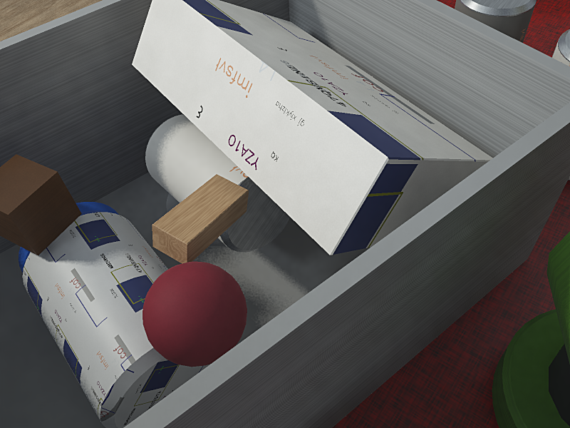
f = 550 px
farther item, the ball at [194, 314] vs the jar at [103, 312]:
The jar
camera-to-cube at [33, 204] distance:
340 mm
which nearer the box at [302, 120] vs the spot at pixel [518, 8]:
The box at [302, 120]
the box at [302, 120] to the ball at [194, 314] dist:
119 mm
